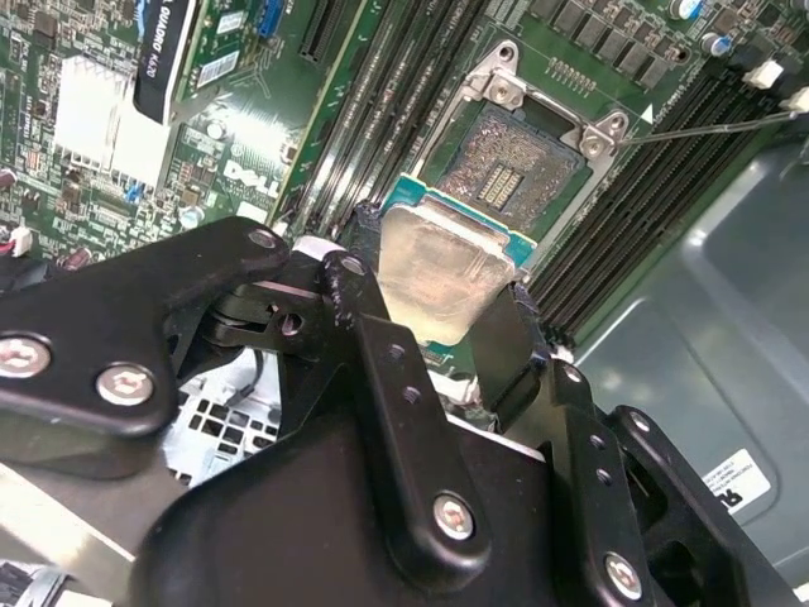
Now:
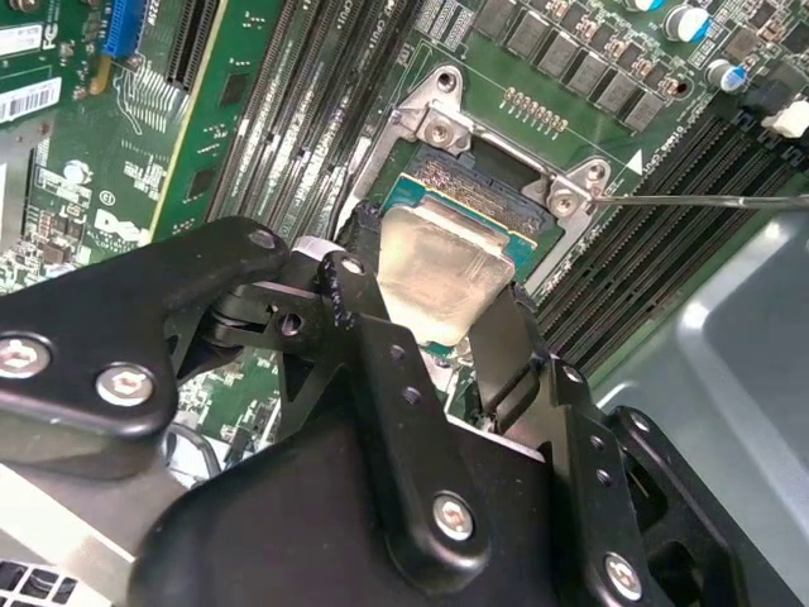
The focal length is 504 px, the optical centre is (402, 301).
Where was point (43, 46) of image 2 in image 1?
[240, 26]
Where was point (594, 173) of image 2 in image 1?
[616, 124]
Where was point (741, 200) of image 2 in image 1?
[725, 127]
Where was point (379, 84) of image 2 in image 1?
[457, 56]
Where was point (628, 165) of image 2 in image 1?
[642, 116]
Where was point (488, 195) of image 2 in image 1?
[534, 142]
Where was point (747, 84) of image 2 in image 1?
[731, 50]
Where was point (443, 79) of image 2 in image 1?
[503, 51]
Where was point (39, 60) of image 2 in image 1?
[236, 36]
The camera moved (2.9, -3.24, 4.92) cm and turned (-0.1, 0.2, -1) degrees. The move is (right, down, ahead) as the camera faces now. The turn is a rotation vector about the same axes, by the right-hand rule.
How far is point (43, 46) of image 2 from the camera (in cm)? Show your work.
Same point in image 1: (240, 26)
Lens distortion: small
Corrected for the turn = (240, 26) rotated by (0.1, -0.2, 1) degrees = (243, 22)
Shift in x = 243 − 43 = 200 px
Pixels from centre = 243 − 402 = -159 px
Depth = (focal length × move right − pixels from centre × move ahead) / shift = (504 × 2.9 − (-159) × 4.92) / 200 = (1461.6 − (-782.28)) / 200 = 2243.88 / 200 = 11.2 cm
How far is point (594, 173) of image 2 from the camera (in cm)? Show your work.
Same point in image 1: (616, 124)
Lens distortion: small
Corrected for the turn = (616, 124) rotated by (0.1, -0.2, 1) degrees = (617, 127)
Shift in y = 127 − 173 = -46 px
Pixels from centre = 127 − 301 = -174 px
Depth = (focal length × move down − pixels from centre × move ahead) / shift = (504 × (-3.24) − (-174) × 4.92) / (-46) = (-1632.96 − (-856.08)) / (-46) = -776.88 / (-46) = 16.9 cm
